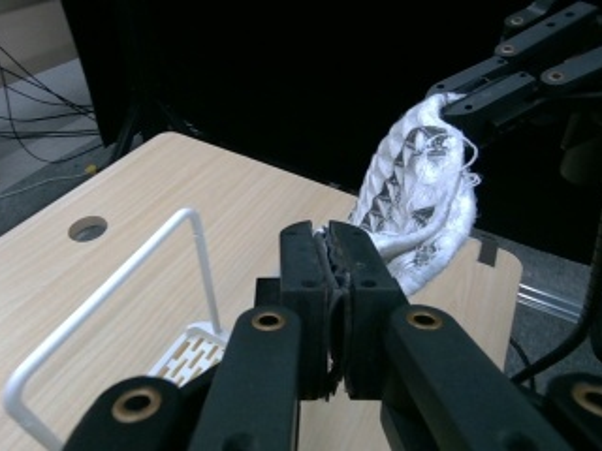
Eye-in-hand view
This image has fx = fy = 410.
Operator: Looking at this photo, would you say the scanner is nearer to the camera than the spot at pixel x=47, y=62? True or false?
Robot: I'd need a view that shows the scanner, and this one doesn't.
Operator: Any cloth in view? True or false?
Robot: True
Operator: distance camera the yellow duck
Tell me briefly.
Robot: I don't see a yellow duck.
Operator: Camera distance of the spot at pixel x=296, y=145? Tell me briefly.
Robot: About 1413 mm from the camera.
